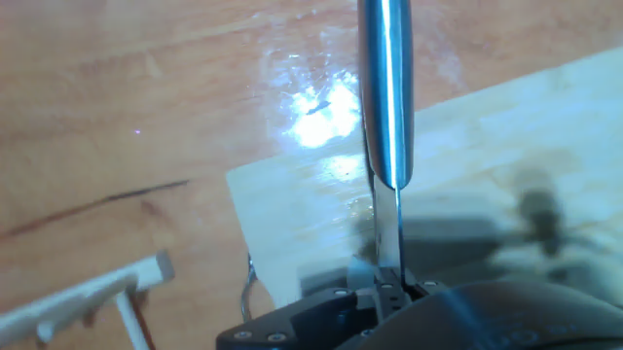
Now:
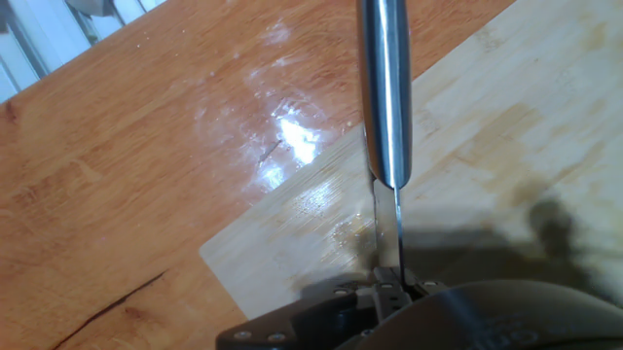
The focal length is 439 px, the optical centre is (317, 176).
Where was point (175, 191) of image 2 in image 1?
[223, 112]
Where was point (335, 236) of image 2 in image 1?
[351, 206]
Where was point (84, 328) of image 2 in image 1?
[101, 202]
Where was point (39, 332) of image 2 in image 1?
[60, 192]
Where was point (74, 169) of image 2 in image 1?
[140, 58]
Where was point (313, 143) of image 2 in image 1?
[360, 115]
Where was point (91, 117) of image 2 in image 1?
[172, 17]
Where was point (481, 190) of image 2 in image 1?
[498, 213]
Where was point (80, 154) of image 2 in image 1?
[150, 47]
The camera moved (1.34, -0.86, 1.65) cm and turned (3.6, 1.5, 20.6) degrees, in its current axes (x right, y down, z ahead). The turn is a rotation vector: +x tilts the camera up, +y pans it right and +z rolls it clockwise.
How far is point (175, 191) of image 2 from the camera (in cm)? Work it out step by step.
Same point in image 1: (223, 112)
Lens distortion: small
With the camera's turn undone = (223, 112) rotated by (-3.6, -1.5, -20.6) degrees = (200, 178)
Parallax in x = 200 - 175 = 25 px
Pixels from centre = 200 - 317 = -117 px
Depth = (focal length * move right - pixels from centre * move ahead) / parallax = (439 * 1.34 - (-117) * 1.65) / 25 = (588.26 - (-193.05)) / 25 = 781.31 / 25 = 31.3 cm
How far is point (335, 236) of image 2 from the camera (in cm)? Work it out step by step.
Same point in image 1: (351, 206)
Lens distortion: small
With the camera's turn undone = (351, 206) rotated by (-3.6, -1.5, -20.6) degrees = (353, 221)
Parallax in x = 353 - 335 = 18 px
Pixels from centre = 353 - 317 = 36 px
Depth = (focal length * move right - pixels from centre * move ahead) / parallax = (439 * 1.34 - 36 * 1.65) / 18 = (588.26 - 59.4) / 18 = 528.86 / 18 = 29.4 cm
